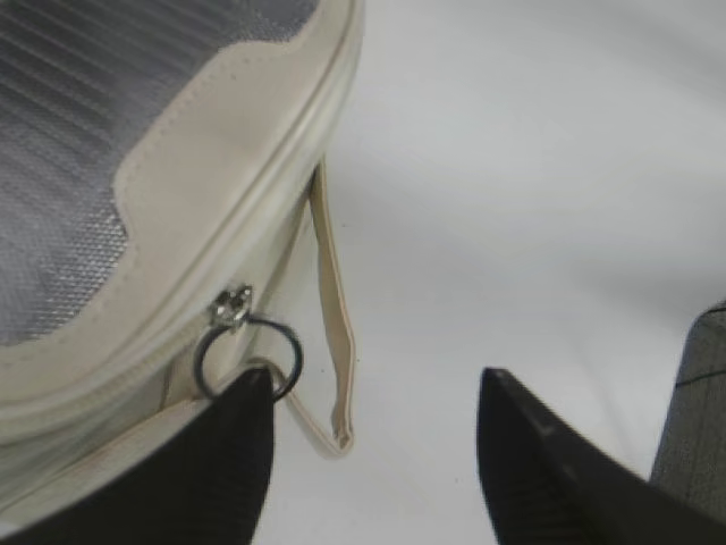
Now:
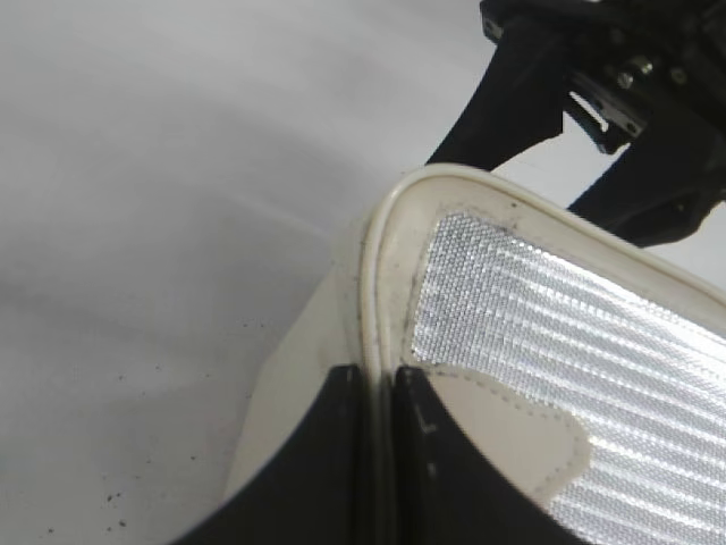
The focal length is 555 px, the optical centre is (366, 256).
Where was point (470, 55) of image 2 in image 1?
out of view
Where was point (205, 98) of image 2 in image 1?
out of view
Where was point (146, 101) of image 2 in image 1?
out of view
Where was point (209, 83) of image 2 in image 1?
out of view
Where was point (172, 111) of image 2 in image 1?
out of view
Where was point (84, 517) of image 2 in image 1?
out of view
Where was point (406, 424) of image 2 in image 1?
on the gripper
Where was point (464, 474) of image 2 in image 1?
on the gripper
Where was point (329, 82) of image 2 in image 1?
out of view
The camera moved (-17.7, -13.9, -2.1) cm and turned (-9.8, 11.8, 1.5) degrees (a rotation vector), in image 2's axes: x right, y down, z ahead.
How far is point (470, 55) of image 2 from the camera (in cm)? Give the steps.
In image 1: out of view, so can't triangulate
Depth by eye ~ 34.3 cm
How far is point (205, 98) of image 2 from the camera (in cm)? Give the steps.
In image 1: out of view, so can't triangulate
Depth by eye ~ 27.0 cm
